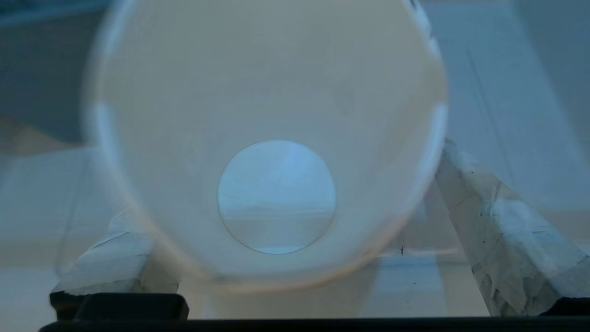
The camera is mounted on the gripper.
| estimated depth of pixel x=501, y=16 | 17.0 centimeters |
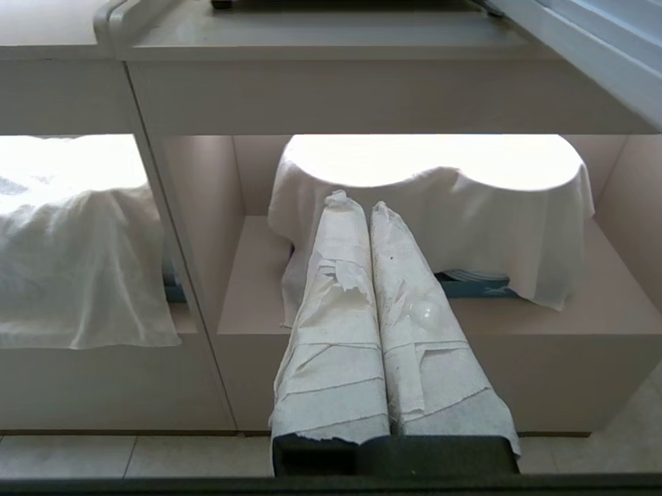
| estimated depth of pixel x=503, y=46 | 45.4 centimeters |
